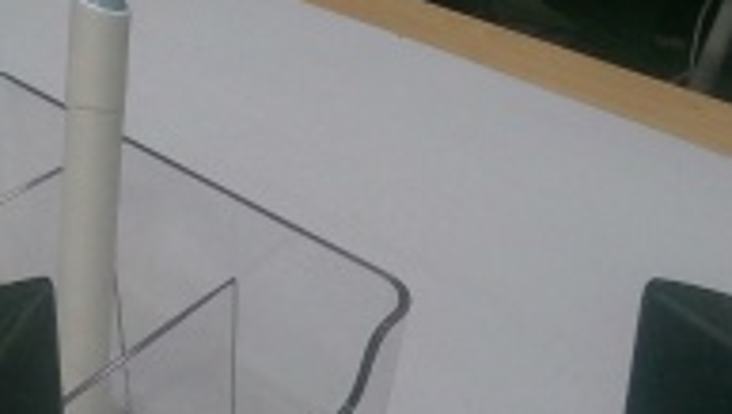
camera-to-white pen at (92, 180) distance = 17.2 cm
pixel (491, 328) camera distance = 29.3 cm
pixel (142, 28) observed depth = 45.9 cm
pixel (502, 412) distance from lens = 26.3 cm
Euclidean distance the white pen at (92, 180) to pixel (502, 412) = 15.3 cm
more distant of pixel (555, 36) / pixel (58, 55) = pixel (555, 36)
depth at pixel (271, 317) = 17.4 cm
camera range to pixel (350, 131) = 39.2 cm
